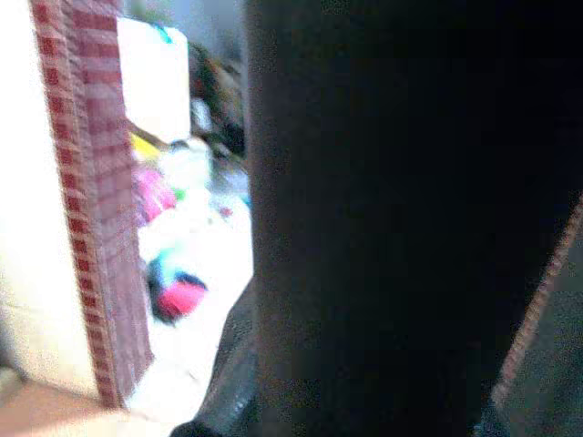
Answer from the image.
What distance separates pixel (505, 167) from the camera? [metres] 0.054 metres
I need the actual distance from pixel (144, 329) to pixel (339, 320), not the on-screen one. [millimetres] 1111 millimetres
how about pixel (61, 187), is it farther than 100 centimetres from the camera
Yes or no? No
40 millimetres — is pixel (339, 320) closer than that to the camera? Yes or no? No
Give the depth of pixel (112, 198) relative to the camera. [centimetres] 82.6 centimetres
